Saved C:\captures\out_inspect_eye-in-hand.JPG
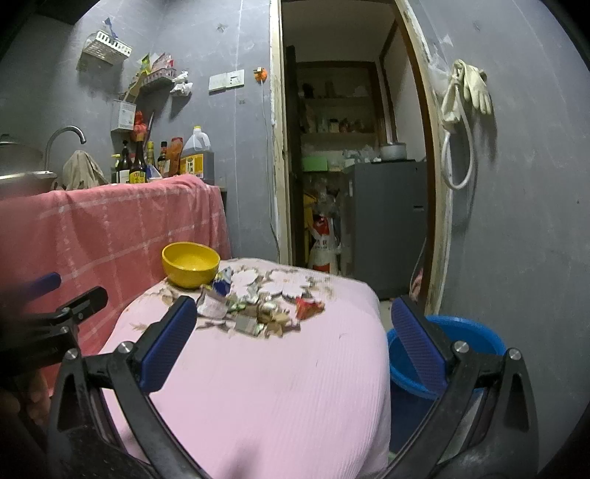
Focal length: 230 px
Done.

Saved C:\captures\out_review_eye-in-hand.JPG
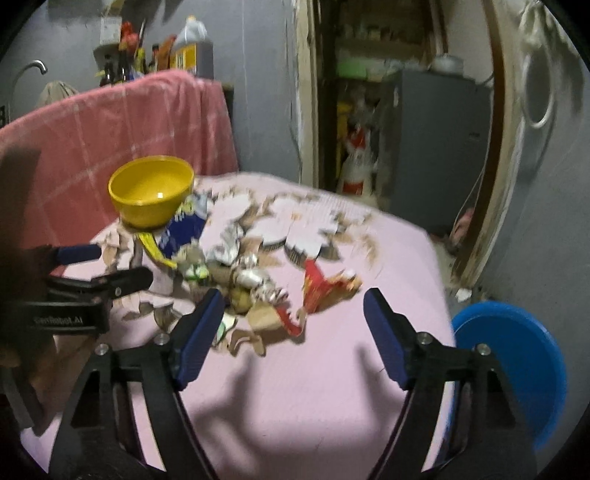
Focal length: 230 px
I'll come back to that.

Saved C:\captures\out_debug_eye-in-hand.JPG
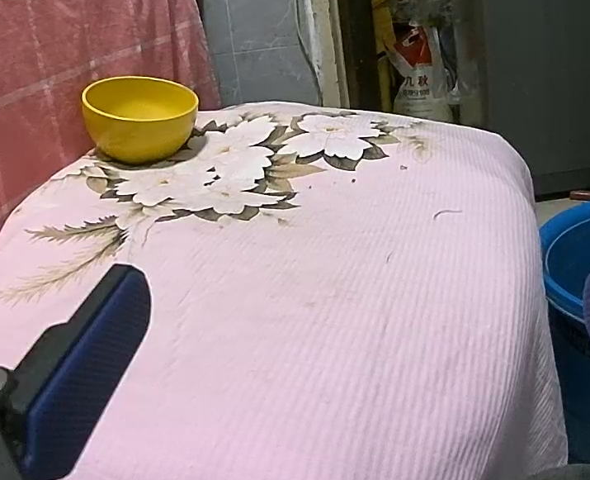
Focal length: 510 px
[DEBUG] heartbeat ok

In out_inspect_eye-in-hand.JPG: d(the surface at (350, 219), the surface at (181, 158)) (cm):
101.1
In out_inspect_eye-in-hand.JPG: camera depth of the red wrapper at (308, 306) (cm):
37.3
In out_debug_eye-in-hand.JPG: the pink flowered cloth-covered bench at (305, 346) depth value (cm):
26.9
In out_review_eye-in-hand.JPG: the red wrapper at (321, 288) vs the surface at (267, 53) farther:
surface at (267, 53)
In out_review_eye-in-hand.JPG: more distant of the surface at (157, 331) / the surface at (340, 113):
surface at (340, 113)
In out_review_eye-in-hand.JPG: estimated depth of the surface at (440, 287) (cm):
21.5
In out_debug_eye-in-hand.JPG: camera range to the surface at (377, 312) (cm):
29.0
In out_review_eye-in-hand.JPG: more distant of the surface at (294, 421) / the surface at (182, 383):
surface at (294, 421)
